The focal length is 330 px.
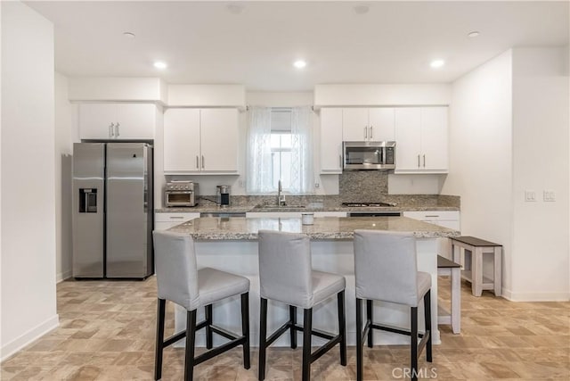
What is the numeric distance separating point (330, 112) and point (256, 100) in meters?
1.16

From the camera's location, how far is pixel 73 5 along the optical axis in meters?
2.55

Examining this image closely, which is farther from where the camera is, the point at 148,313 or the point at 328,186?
the point at 328,186

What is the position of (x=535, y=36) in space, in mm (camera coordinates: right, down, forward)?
(2379, -1462, 3102)

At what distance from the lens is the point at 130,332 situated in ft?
8.91

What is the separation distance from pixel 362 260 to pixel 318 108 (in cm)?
325

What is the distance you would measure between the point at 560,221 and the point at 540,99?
1.27 metres

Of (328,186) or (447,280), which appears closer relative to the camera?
(447,280)

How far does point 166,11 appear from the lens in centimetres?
264

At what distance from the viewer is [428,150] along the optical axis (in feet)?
15.3

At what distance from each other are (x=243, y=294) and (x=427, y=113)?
152 inches

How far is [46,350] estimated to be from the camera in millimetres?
2426

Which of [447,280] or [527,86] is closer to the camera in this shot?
[527,86]

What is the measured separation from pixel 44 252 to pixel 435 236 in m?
3.02

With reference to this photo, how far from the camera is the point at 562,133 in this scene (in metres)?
3.35

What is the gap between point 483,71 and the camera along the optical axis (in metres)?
3.84

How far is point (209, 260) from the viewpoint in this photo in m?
2.42

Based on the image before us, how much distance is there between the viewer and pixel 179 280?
1.90 m

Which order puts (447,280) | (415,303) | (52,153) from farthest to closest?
(447,280)
(52,153)
(415,303)

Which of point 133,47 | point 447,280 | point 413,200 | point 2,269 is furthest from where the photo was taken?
point 413,200

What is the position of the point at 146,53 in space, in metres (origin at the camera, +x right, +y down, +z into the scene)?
(-1.47, -1.45, 3.46)

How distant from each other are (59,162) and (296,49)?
328 cm

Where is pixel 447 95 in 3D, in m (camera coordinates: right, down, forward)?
(2.28, -1.34, 4.59)
